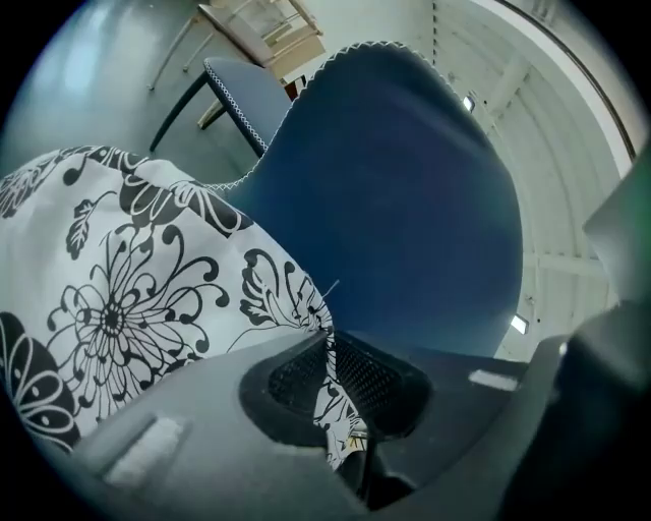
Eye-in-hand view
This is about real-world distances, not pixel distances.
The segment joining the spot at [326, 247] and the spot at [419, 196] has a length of 10.2 cm.
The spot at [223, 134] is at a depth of 59.4 cm.
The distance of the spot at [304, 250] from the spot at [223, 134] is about 93.9 cm.
